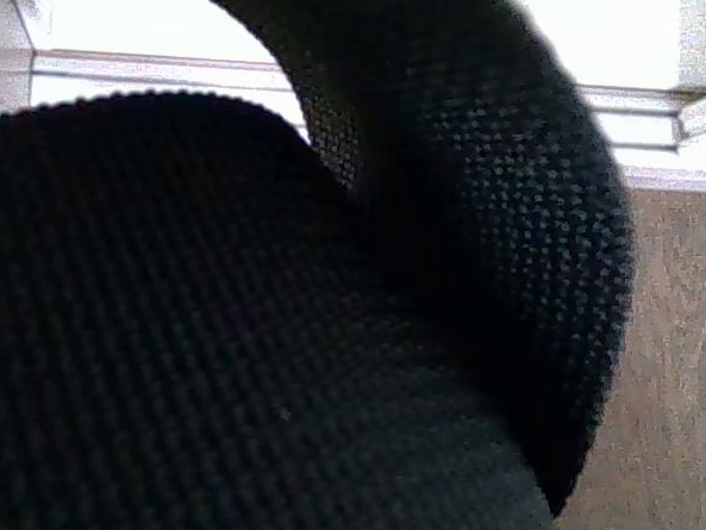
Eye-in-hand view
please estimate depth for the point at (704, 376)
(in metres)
approx. 1.021 metres

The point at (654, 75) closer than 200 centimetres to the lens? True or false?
true

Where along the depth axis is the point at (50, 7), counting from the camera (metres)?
approx. 0.754 metres

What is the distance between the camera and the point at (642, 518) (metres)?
approx. 0.976 metres

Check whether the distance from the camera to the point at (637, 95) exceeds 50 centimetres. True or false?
true

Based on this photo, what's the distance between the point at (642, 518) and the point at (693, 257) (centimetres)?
approx. 32.2 centimetres

